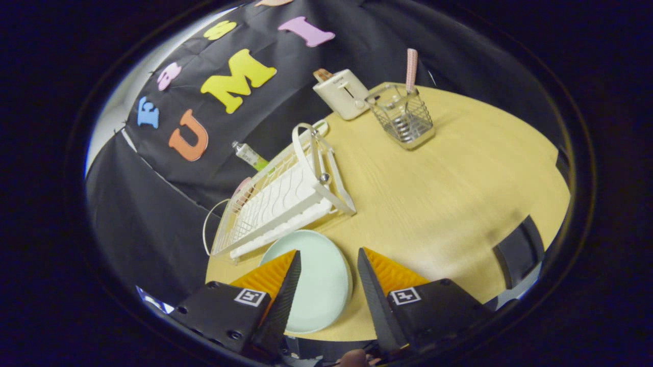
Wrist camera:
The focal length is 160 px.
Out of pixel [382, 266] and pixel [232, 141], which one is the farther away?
pixel [232, 141]
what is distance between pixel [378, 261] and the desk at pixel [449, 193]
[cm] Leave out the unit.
12.9
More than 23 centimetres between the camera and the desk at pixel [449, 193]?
no
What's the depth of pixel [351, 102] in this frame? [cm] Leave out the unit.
43.4
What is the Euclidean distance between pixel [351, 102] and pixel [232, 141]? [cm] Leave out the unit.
68.5
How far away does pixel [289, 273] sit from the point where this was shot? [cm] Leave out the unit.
9.8
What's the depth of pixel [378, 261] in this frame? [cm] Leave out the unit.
11.4
